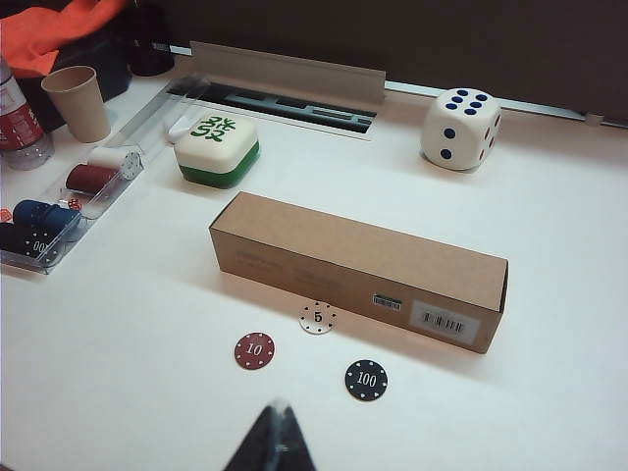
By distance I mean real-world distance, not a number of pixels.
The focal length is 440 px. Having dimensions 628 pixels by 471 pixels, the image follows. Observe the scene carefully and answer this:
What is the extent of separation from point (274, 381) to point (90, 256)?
0.279m

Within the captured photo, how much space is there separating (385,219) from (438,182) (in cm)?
10.4

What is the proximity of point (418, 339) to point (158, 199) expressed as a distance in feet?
1.248

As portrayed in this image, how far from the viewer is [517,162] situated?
624 mm

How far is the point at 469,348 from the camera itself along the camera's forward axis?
1.398ft

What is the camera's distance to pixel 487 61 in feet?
2.202

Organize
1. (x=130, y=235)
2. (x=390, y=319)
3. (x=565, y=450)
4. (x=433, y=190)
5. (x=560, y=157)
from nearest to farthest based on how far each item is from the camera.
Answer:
(x=565, y=450)
(x=390, y=319)
(x=130, y=235)
(x=433, y=190)
(x=560, y=157)

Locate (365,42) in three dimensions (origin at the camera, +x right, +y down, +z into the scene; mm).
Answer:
(74, -309, 724)

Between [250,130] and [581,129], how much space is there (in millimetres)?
491

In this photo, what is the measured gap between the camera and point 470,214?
0.557 meters

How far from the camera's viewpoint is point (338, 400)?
15.68 inches

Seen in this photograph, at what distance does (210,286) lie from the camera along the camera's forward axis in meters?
0.493

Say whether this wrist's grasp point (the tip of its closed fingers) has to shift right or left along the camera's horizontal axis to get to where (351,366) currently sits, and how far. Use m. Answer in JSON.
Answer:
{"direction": "right", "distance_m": 0.039}

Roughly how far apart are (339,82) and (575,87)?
355 mm

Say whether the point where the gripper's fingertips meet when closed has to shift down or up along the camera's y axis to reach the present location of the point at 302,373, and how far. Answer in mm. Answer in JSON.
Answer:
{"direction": "down", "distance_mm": 93}

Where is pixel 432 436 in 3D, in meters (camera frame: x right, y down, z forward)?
(0.094, 0.169, 0.375)

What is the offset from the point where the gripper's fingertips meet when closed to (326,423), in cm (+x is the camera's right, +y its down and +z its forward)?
(1.5, 12.6, 28.9)

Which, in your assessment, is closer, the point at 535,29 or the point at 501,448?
the point at 501,448

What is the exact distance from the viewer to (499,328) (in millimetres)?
444

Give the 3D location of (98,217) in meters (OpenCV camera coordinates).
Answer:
(-0.284, -0.021, 0.576)

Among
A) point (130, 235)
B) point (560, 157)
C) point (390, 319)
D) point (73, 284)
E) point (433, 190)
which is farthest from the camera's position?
point (560, 157)

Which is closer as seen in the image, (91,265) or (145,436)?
(145,436)

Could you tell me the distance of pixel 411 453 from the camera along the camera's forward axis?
0.366 metres

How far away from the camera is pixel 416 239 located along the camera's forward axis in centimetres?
43.9

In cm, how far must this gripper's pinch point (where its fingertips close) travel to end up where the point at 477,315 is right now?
33.2

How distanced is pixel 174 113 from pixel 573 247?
618 mm

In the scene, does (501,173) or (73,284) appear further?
(501,173)
